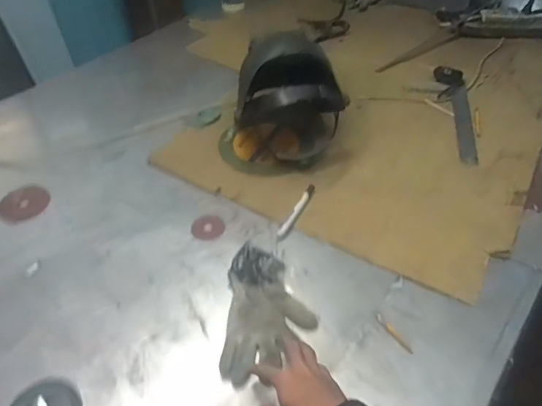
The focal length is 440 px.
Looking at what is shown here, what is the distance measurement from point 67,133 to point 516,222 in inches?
38.79

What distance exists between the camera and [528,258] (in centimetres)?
75.8

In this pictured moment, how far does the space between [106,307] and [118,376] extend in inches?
5.02

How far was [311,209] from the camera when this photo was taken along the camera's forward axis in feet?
2.830

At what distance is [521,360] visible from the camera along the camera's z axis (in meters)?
1.446

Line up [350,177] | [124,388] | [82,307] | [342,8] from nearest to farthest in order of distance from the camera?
1. [124,388]
2. [82,307]
3. [350,177]
4. [342,8]

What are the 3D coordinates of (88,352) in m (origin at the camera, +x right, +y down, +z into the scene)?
(-0.273, 0.224, 0.665)

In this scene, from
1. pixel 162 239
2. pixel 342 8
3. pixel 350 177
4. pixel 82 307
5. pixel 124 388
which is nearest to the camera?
pixel 124 388

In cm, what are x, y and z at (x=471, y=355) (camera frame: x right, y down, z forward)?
(29.8, 22.7, 66.1)

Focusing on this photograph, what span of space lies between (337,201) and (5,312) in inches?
23.68

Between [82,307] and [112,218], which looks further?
[112,218]

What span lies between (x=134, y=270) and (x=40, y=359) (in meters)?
0.192

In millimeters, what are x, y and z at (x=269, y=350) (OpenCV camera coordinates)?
(-2, 218, 654)

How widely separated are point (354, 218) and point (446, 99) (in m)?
0.481

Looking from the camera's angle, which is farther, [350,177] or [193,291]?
[350,177]

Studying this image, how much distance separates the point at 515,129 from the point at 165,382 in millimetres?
892

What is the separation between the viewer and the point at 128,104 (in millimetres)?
1122

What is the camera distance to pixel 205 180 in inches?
36.36

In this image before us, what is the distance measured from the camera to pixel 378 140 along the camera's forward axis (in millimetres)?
1003

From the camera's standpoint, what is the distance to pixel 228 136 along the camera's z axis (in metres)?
1.006

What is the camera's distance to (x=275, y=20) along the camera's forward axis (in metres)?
1.363

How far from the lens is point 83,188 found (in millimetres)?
910

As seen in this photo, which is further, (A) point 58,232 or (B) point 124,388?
(A) point 58,232
